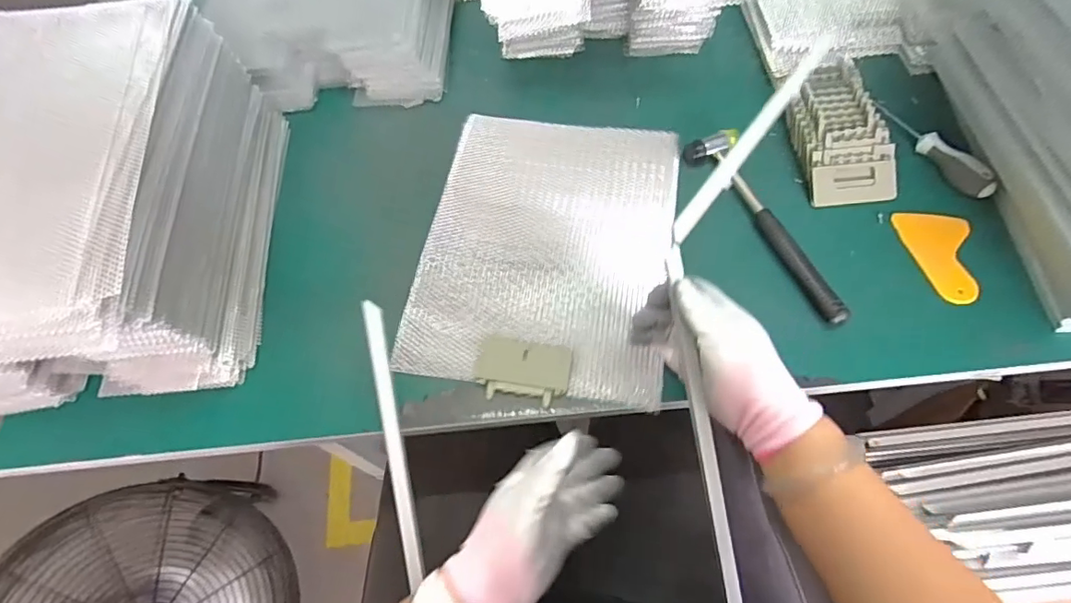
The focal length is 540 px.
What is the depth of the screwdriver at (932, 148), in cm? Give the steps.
Edge pixels: (873, 104), (998, 187)
Physical size parallel to the image plane ≈ 16.0 cm
Size in the image = √((998 − 873)² + (187 − 104)²) = 150 px
Distance = focal length × physical size / size in the image = 540 × 16.0 / 150 = 57.6 cm
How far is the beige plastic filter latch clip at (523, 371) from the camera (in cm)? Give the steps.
Edge pixels: (474, 363), (569, 380)
Physical size parallel to the image plane ≈ 9.0 cm
Size in the image = √((569 − 474)² + (380 − 363)²) = 97 px
Distance = focal length × physical size / size in the image = 540 × 9.0 / 97 = 50.1 cm
